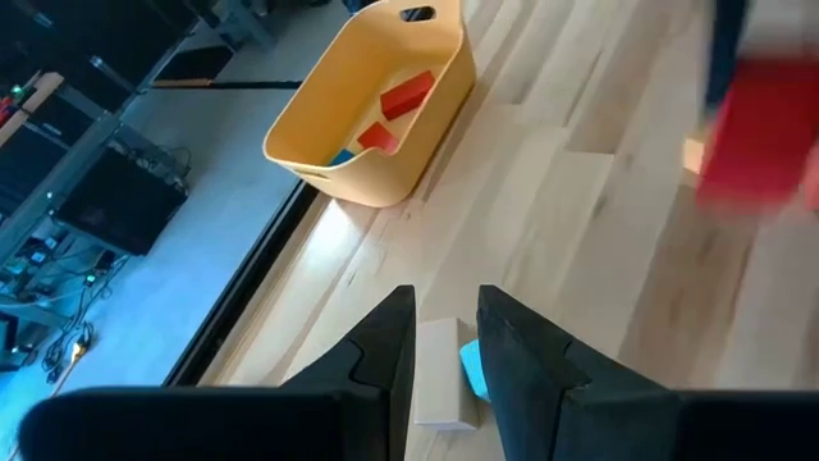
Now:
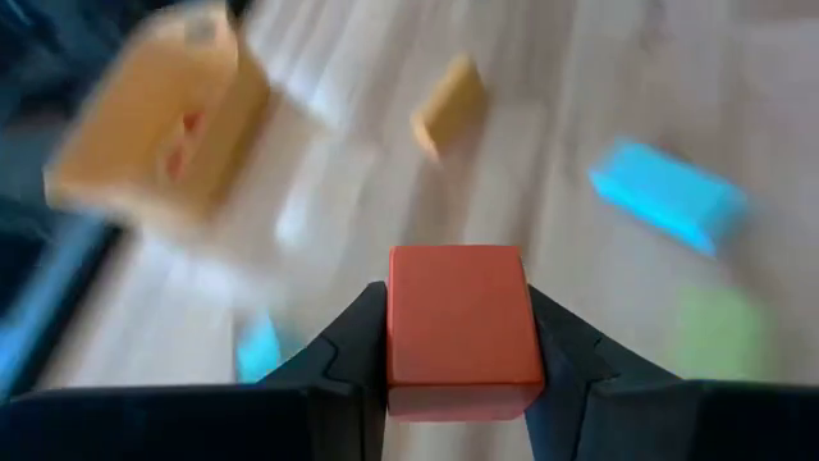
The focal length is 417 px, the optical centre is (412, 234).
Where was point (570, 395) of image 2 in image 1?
on the gripper
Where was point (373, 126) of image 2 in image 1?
[607, 130]
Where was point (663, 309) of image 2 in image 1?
out of view
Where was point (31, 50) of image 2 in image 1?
[195, 23]
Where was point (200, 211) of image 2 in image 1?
[401, 192]
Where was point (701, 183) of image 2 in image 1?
out of view
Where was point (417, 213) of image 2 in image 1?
[673, 234]
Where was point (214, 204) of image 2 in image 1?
[414, 187]
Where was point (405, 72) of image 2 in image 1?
[649, 75]
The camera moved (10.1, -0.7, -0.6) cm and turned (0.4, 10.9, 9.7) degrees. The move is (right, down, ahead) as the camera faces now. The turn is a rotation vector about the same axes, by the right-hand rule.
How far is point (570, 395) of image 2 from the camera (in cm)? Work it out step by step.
Same point in image 1: it moves with the camera, so can't triangulate
Depth by eye ~ 7.0 cm
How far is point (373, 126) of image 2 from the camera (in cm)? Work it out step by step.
Same point in image 1: (607, 130)
Lens distortion: small
Corrected for the turn = (607, 130) rotated by (-0.4, -10.9, -9.7) degrees = (499, 117)
Disparity in x = 499 - 373 = 126 px
Pixels from centre = 499 - 412 = 87 px
Depth = (focal length * move right - pixels from centre * move ahead) / disparity = (417 * 10.1 - 87 * (-0.6)) / 126 = (4211.7 - (-52.2)) / 126 = 4263.9 / 126 = 33.8 cm
